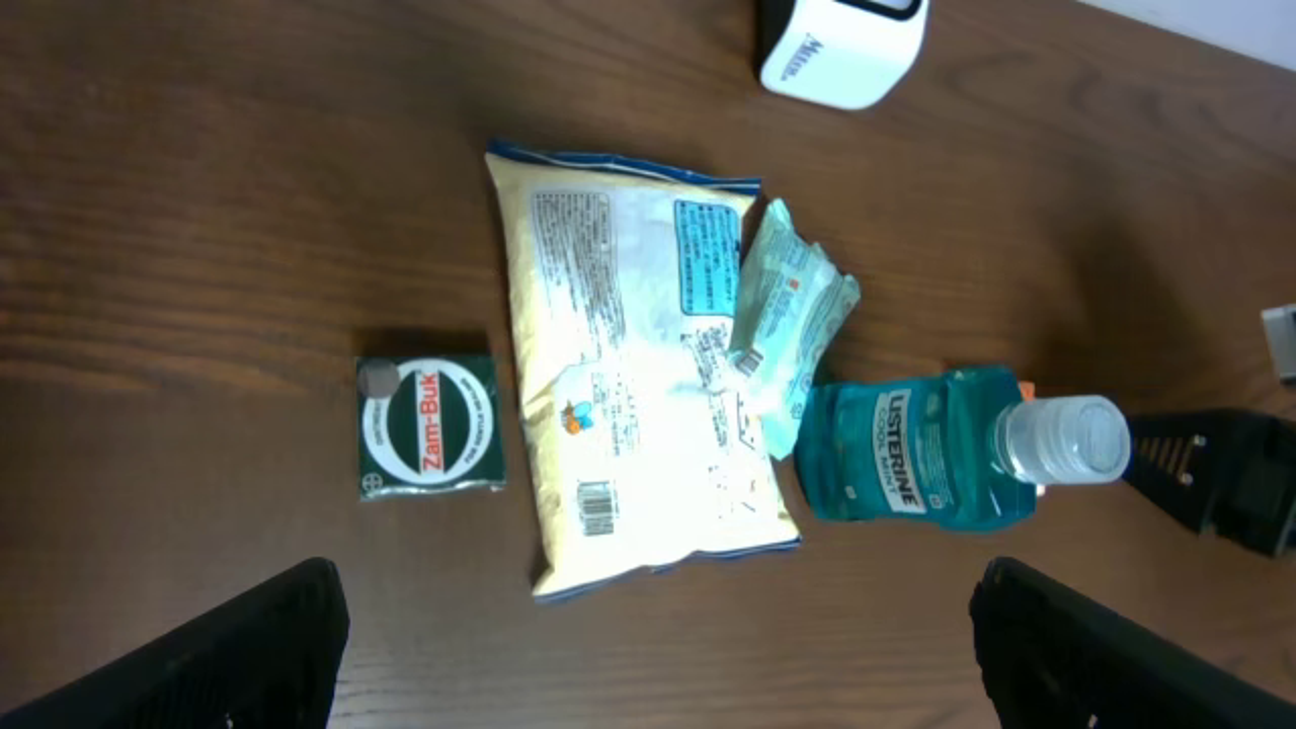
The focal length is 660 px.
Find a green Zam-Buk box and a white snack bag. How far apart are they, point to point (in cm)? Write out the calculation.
Green Zam-Buk box: at (426, 395), depth ≈ 29.2 cm
White snack bag: at (644, 444), depth ≈ 30.7 cm
Offset across the image ≈ 10.0 cm
Depth offset = 30.7 - 29.2 = 1.5 cm
Total distance = √(offset across the image² + depth offset²) = √(10.0² + 1.5²) = 10.1 cm
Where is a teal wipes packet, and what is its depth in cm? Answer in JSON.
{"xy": [798, 296], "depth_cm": 36.0}
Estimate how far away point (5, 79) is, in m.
0.278
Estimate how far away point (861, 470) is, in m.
0.330
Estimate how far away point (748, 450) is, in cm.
30.5
